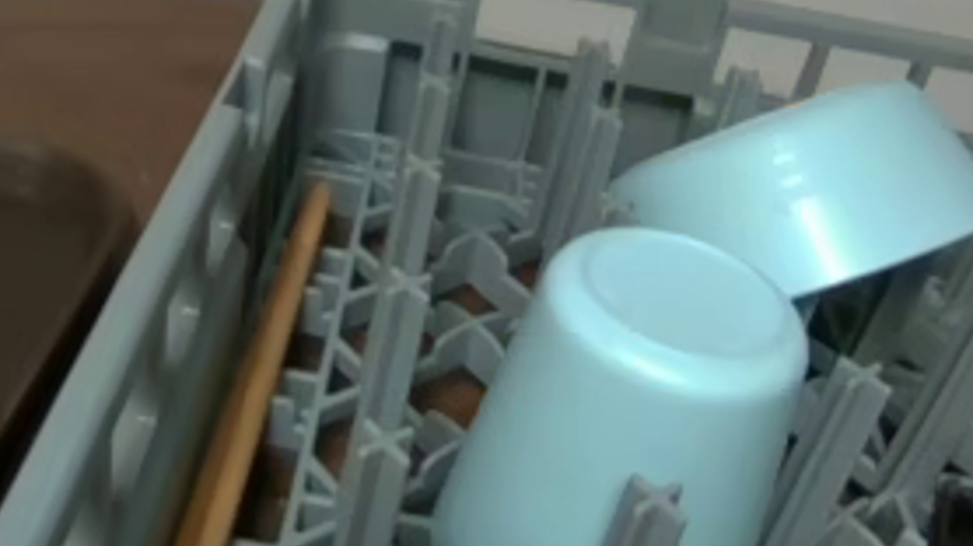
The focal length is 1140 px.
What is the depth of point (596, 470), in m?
0.230
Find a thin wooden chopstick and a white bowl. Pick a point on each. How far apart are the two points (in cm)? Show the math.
Thin wooden chopstick: at (201, 540), depth: about 27.6 cm
White bowl: at (831, 190), depth: about 29.9 cm
Offset across the image: about 18.4 cm
Depth offset = 29.9 - 27.6 = 2.3 cm
Total distance = sqrt(offset across the image^2 + depth offset^2) = sqrt(18.4^2 + 2.3^2) = 18.5 cm
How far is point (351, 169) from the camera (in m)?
0.447
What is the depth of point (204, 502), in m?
0.288
